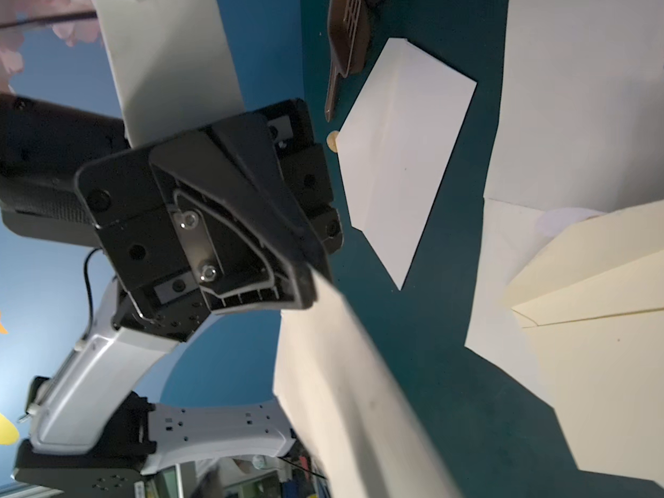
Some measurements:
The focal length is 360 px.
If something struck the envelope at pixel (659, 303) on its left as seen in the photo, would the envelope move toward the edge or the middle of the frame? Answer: the edge
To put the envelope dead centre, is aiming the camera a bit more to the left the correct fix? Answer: no
